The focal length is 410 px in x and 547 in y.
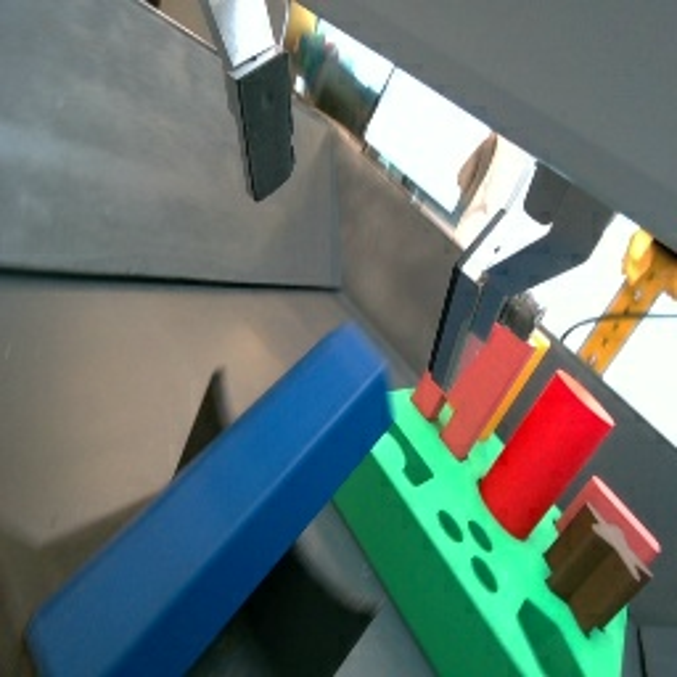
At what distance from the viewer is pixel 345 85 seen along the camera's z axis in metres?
1.459

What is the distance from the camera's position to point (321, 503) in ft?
0.597

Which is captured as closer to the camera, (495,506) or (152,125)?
(495,506)

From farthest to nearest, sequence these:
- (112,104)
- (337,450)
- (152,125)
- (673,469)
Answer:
(673,469), (152,125), (112,104), (337,450)

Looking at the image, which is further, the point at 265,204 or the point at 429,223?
the point at 429,223

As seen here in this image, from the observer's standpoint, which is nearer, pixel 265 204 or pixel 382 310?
pixel 265 204

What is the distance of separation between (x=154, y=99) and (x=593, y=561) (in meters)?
0.483

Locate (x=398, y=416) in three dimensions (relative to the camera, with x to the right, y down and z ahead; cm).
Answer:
(5.9, 5.2, 36.3)

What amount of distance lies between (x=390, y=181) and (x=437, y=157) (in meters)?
0.630

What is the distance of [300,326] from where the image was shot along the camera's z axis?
0.498 metres

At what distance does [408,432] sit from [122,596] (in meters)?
0.258

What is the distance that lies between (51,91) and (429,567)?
0.389m

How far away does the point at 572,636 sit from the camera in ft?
0.955

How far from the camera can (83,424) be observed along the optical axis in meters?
0.246

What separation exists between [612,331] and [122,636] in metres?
0.603

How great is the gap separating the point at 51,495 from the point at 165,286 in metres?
0.208

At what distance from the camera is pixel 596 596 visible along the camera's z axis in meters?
0.299

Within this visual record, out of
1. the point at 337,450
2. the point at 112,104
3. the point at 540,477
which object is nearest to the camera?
the point at 337,450

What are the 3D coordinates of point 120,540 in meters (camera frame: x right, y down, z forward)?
(-0.075, 0.054, 0.147)

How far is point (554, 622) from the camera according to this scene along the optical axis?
0.290 m

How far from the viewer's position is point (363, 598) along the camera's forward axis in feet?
0.591

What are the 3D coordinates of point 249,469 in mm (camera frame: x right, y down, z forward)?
(-32, 39, 163)

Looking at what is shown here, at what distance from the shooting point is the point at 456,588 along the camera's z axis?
26.3cm
